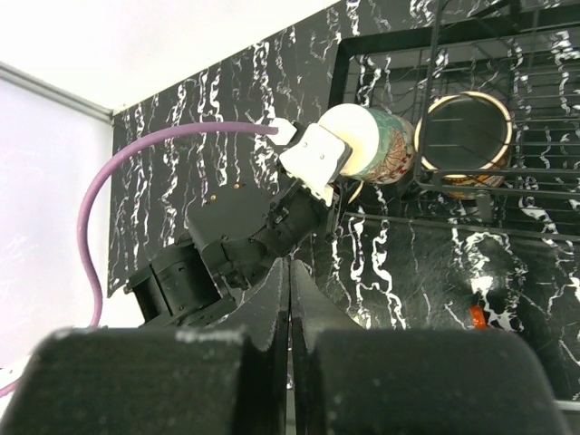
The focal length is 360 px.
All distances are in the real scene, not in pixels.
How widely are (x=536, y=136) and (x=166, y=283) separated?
509 millimetres

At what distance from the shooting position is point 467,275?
500mm

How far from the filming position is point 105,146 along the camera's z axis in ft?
3.374

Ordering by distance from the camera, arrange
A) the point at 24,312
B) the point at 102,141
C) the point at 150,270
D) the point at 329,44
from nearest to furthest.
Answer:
the point at 150,270 → the point at 329,44 → the point at 24,312 → the point at 102,141

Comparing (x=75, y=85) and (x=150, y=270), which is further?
(x=75, y=85)

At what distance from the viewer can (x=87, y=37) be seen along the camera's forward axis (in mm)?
763

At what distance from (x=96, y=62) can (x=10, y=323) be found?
624mm

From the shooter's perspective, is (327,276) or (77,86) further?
(77,86)

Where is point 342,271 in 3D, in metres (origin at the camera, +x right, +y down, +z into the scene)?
(0.081, 0.083, 0.594)

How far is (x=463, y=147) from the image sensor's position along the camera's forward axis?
395 mm

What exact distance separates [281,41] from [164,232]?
0.496 metres

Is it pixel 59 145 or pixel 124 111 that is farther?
pixel 124 111

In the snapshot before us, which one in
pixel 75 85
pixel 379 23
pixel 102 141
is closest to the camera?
pixel 379 23

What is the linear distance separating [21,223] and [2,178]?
4.19 inches

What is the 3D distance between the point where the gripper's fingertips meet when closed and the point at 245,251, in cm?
15.5

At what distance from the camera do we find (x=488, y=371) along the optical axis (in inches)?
1.23

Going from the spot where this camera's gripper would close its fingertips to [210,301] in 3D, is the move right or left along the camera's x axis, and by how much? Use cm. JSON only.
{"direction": "left", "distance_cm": 7.5}

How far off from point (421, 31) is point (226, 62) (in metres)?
0.464

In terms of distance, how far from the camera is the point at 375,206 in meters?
0.582

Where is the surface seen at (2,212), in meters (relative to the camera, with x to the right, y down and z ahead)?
(-0.652, -0.020, 0.786)

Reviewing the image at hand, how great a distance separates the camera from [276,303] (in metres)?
0.093

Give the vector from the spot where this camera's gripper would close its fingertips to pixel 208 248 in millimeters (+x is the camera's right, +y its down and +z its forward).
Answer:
(-65, 2, 133)

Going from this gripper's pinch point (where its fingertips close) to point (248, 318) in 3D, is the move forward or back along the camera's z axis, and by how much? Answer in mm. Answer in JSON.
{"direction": "back", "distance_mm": 64}

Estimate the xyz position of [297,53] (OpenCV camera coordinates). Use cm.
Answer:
(0.8, -33.8, 71.3)

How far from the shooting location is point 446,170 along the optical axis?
39.3 cm

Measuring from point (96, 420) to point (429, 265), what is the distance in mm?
546

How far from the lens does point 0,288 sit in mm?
761
